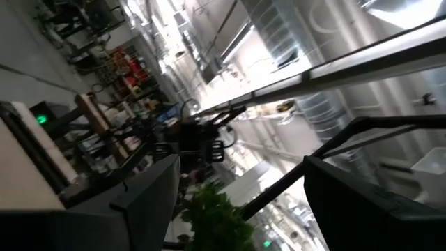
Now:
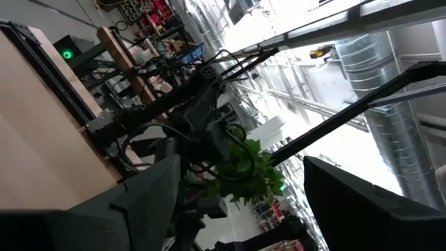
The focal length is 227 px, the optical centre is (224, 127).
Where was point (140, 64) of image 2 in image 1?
[116, 126]
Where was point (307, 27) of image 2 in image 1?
[270, 87]
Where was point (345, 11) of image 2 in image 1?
[299, 75]
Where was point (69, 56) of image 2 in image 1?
[43, 120]
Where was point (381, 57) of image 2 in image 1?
[336, 110]
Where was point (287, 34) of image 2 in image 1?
[254, 93]
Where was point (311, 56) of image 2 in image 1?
[278, 110]
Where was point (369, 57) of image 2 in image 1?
[327, 110]
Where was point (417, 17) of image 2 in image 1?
[353, 80]
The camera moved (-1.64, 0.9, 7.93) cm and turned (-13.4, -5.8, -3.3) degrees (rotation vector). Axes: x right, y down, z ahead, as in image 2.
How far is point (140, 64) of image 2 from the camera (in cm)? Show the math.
Match in image 1: (116, 126)
Lens distortion: small
Corrected for the turn = (116, 126) rotated by (13.4, 5.8, 3.3) degrees = (142, 67)
Disparity in y = 67 - 64 = 3 px, too small to triangulate
Depth by eye ≈ 182.0 cm
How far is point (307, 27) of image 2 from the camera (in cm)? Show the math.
Match in image 1: (270, 87)
Lens distortion: small
Corrected for the turn = (270, 87) rotated by (13.4, 5.8, 3.3) degrees = (303, 31)
Disparity in x = 303 - 307 = -4 px, too small to triangulate
Depth by eye ≈ 227.5 cm
